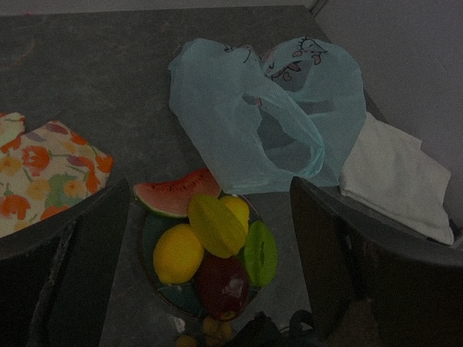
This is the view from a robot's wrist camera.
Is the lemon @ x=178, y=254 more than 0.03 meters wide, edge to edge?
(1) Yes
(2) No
1
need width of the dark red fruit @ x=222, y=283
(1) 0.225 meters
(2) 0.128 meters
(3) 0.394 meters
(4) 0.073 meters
4
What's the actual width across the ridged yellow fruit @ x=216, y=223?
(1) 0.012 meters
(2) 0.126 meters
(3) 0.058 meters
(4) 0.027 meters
3
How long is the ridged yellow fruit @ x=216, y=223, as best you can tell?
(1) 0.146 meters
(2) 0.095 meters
2
